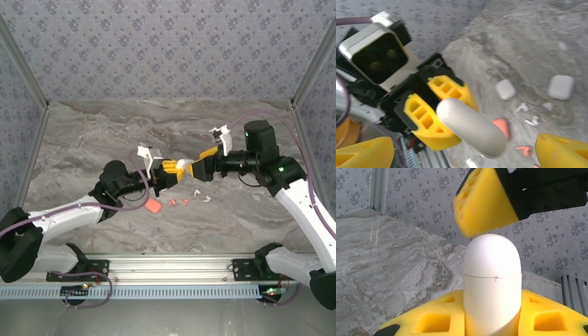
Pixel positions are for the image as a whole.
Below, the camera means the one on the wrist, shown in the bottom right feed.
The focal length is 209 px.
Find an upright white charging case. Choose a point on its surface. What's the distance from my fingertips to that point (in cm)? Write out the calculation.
Where the fingertips would meet: at (490, 303), depth ≈ 9.3 cm
Upright white charging case: at (491, 273), depth ≈ 6.9 cm
Forward = object depth - fingertip depth = 6.9 - 9.3 = -2.4 cm
Right of the fingertips ≈ 0.0 cm
Down from the fingertips ≈ -1.9 cm
Straight-line distance = √(forward² + right² + down²) = √((-2.4)² + 0.0² + (-1.9)²) = 3.1 cm
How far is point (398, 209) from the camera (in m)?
0.799
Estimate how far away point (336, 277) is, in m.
0.423
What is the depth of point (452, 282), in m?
0.506
